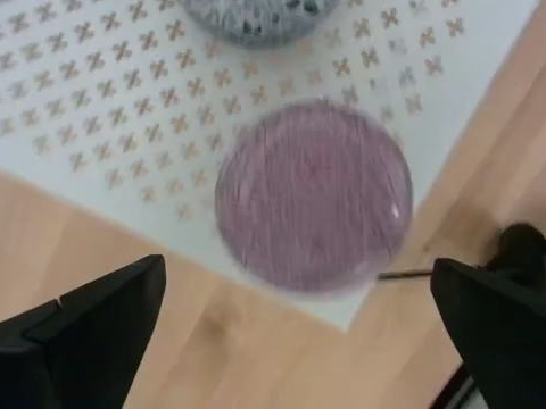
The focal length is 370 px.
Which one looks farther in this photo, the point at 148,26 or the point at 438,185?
the point at 438,185

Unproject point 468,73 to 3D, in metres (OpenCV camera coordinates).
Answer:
(0.080, -0.054, 0.152)

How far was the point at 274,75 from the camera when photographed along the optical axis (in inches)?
5.83

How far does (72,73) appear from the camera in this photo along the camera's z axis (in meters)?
0.144

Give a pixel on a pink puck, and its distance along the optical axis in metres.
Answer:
(314,193), 0.120 metres

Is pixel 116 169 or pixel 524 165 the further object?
pixel 524 165

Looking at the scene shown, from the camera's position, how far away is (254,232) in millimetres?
118

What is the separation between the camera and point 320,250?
12.2 cm

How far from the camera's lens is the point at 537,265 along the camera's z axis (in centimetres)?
27.4

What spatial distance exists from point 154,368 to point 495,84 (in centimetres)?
38.9

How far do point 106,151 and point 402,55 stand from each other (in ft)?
0.416

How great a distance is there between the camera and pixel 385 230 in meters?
0.122

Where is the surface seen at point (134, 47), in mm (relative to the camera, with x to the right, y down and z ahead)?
(-54, -62, 143)

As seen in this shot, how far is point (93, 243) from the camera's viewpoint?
31.7 cm

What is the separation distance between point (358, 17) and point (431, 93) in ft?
0.140

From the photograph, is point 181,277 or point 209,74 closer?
point 209,74

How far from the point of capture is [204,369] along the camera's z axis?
34.2 centimetres

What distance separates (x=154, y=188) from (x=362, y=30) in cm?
10.6
